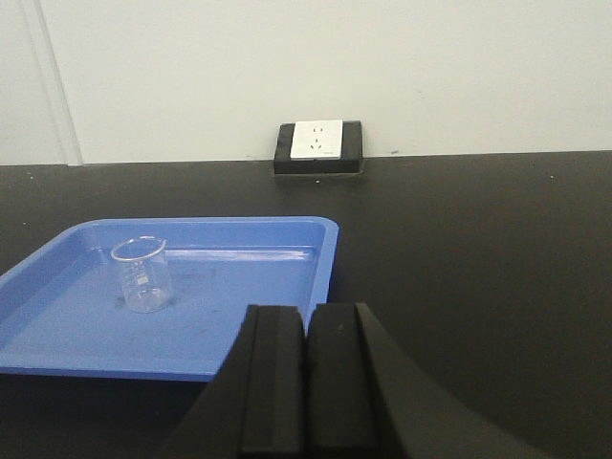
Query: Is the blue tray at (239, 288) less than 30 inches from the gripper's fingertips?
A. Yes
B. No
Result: A
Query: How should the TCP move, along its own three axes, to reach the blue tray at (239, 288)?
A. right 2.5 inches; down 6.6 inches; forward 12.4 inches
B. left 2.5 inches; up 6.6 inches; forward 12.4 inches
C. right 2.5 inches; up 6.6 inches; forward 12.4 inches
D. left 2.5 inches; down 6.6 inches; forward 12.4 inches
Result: D
